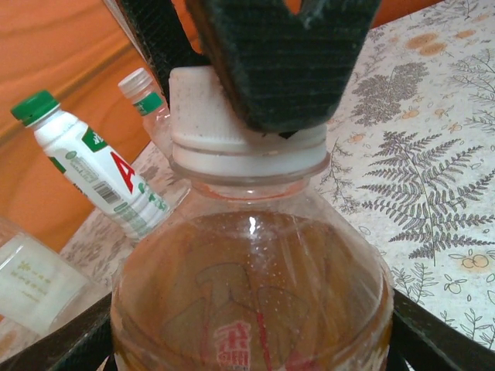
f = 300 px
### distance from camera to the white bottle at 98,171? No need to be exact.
I'd estimate 33cm.

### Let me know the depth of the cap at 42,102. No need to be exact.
The cap at 42,102 sits about 29cm away.

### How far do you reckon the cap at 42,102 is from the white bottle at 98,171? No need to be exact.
8cm or so.

